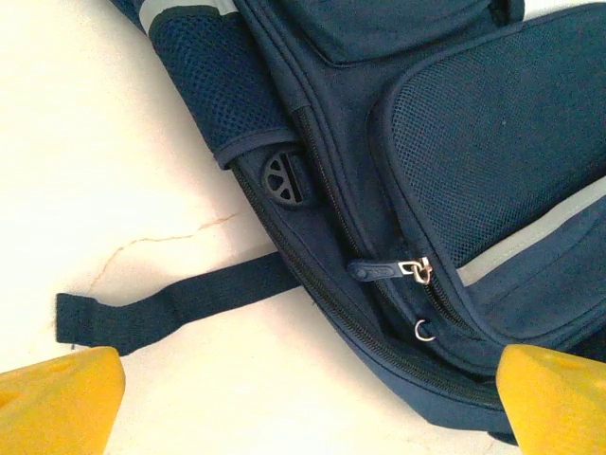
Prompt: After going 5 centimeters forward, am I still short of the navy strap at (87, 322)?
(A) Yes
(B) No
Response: (A) Yes

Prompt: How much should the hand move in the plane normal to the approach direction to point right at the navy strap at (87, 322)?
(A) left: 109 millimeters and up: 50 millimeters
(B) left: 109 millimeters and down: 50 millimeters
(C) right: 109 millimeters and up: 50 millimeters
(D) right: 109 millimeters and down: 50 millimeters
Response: (B) left: 109 millimeters and down: 50 millimeters

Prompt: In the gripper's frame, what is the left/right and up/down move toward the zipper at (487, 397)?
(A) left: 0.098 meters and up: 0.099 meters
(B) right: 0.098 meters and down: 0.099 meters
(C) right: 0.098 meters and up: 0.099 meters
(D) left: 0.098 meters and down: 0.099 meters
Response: (B) right: 0.098 meters and down: 0.099 meters

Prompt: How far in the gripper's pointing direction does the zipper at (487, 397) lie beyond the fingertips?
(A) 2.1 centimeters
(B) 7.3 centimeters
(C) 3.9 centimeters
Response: (B) 7.3 centimeters

